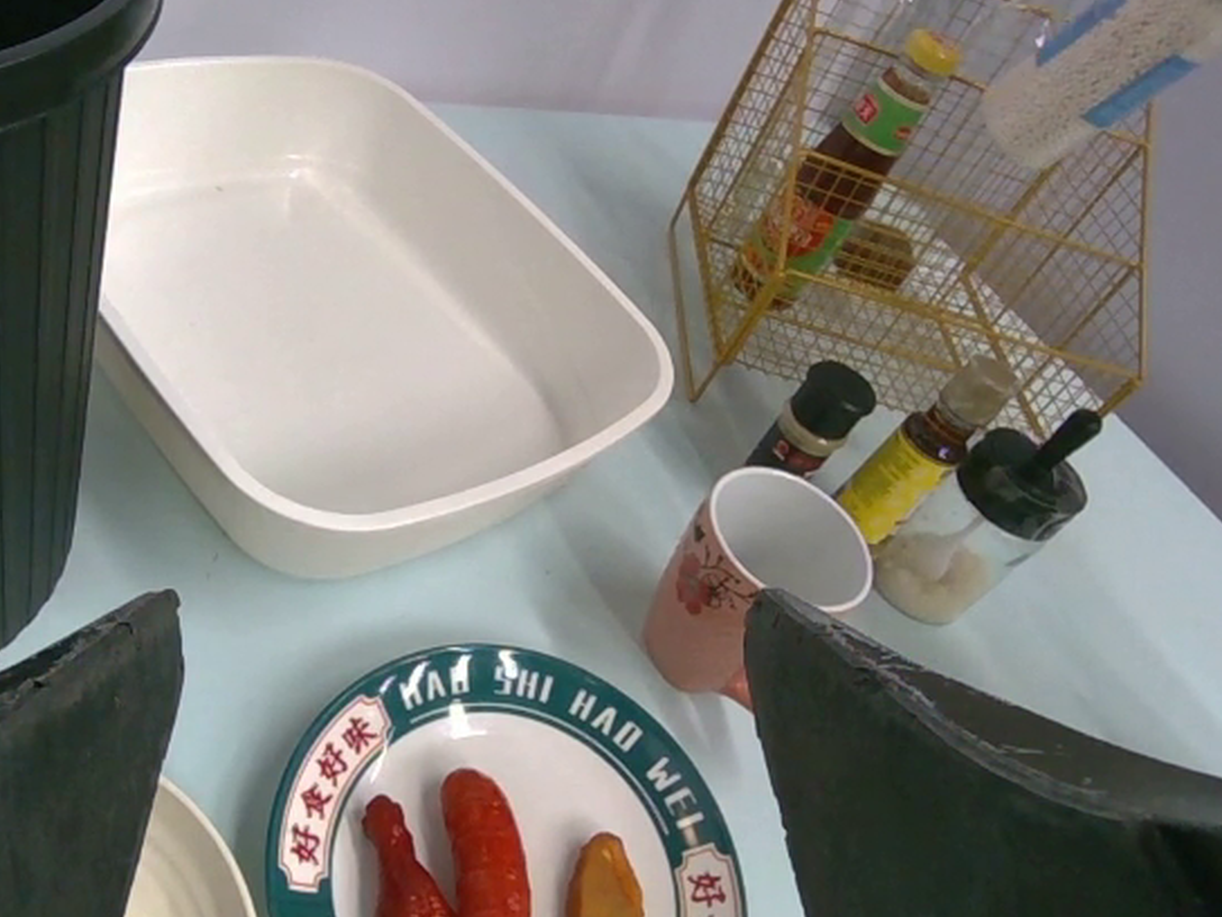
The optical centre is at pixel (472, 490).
Using the camera axes x right, y forward, z up, what are the x, y, z coordinates of the sauce bottle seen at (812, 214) in inches?
Answer:
8.8, 24.9, 7.1
Roughly where is the spice jar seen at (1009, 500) relative to the camera, in inches? Use x right, y forward, z up for the axes and give x, y, z.
Answer:
11.1, 19.9, -0.2
